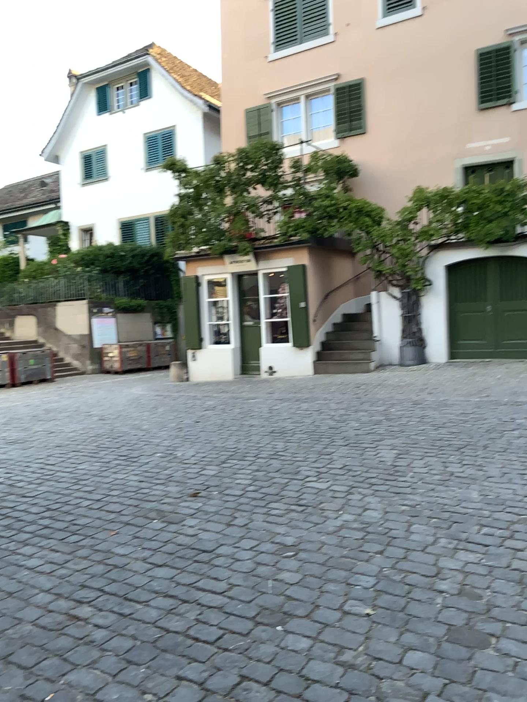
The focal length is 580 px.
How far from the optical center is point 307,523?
3.64 m

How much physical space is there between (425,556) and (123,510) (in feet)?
6.98

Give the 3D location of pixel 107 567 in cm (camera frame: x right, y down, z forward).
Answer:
(-85, 122, 319)

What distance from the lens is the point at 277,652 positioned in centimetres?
233

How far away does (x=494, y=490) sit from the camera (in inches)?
157

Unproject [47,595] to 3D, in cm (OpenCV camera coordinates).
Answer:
(-108, 126, 292)

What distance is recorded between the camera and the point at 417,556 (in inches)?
121

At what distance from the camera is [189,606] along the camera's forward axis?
8.92ft

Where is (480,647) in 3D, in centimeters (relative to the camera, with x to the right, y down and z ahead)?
(85, 119, 229)

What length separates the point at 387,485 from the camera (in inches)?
168

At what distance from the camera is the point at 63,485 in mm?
4871

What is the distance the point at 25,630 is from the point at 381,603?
1.60m

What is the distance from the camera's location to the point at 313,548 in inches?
128

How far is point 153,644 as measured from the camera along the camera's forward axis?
2.44 meters
